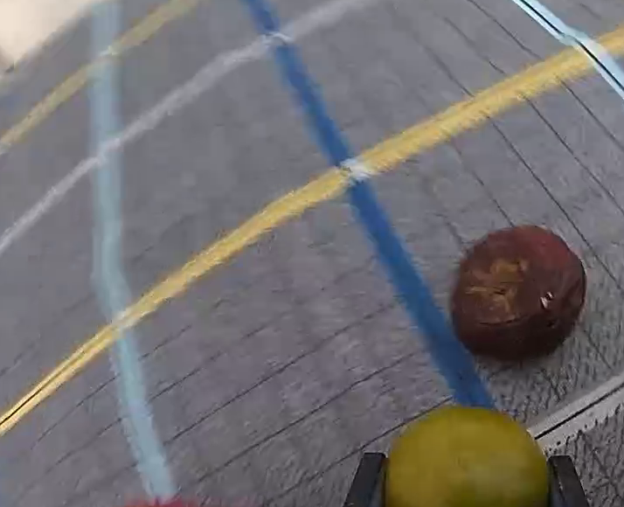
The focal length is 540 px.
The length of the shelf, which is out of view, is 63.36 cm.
(1) Which is the closer of the two, the green fruit at (467, 496) or the plaid tablecloth at (550, 106)?
Solution: green fruit
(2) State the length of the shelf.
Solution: The shelf is 63.36 cm long.
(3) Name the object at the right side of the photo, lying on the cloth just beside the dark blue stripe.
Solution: A dark reddish-brown round fruit
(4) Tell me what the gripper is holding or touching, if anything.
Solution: A yellowish-green round fruit
(5) At what distance from the camera does pixel (316, 131) appear? Report lengths in centimetres.
Solution: 20.7
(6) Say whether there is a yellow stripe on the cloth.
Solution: Yes
